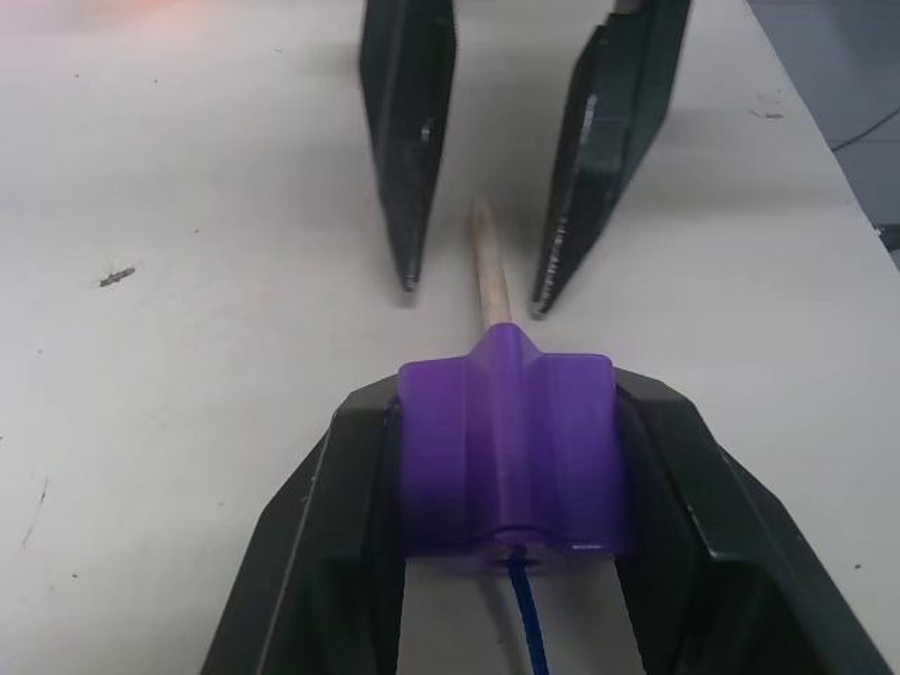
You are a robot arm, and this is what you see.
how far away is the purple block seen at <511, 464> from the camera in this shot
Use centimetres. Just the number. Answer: 6.9
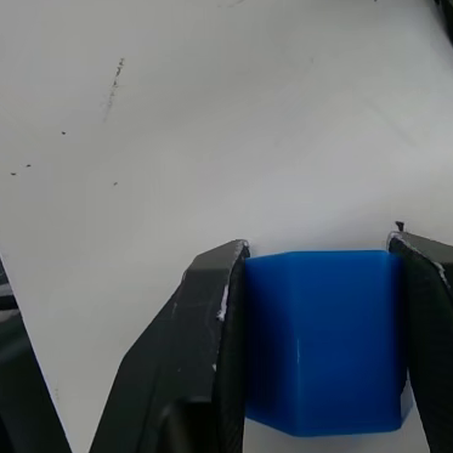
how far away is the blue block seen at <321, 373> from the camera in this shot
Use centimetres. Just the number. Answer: 7.6
